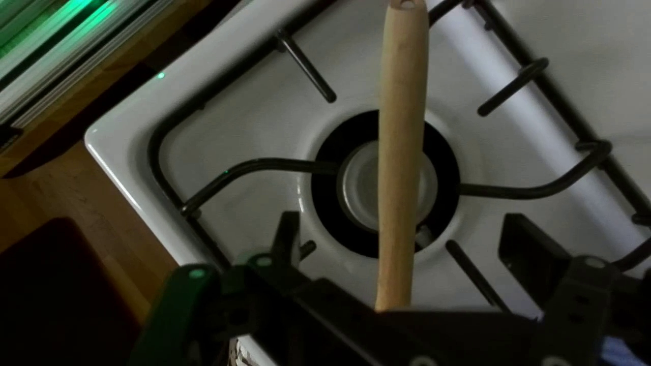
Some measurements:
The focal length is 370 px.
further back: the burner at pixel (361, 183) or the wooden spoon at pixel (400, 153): burner
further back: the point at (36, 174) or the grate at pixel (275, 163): point at (36, 174)
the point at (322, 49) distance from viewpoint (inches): 9.6
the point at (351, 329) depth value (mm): 80
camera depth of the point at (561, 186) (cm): 20.2
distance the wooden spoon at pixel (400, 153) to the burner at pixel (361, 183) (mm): 89
